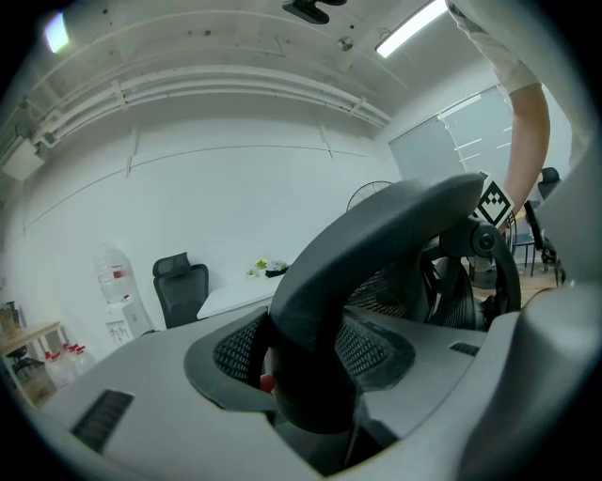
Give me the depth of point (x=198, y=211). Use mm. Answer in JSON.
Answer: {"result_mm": 1194}
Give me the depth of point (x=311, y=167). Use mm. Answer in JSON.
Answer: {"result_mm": 1841}
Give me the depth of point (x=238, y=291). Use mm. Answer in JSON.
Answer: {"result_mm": 989}
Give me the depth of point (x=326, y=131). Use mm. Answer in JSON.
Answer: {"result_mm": 2133}
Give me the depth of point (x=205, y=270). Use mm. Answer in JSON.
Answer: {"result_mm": 1080}
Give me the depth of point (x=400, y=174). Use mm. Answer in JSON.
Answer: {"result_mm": 2422}
